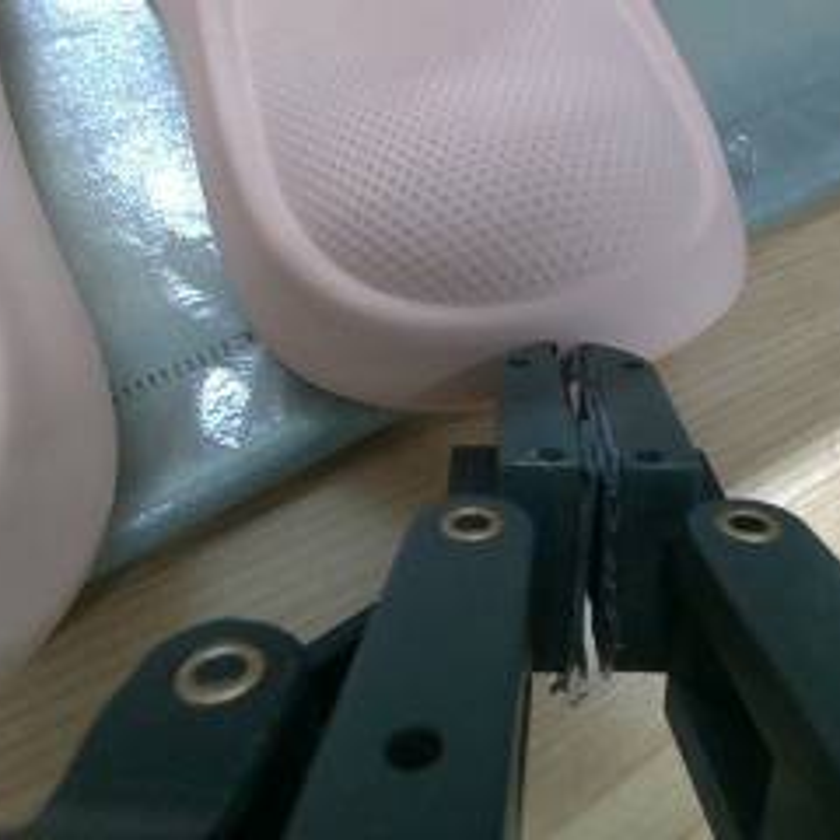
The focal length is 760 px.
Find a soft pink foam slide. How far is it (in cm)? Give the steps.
Pixel: (470, 187)
Endpoints: (211, 204), (736, 204)
Apparent span = 736 - 211 = 525 px
True span ≈ 8.7 cm
Depth = focal length * true span / apparent span = 760 * 8.7 / 525 = 12.6 cm
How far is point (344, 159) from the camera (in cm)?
11.7
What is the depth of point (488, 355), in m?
0.114
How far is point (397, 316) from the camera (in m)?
0.111
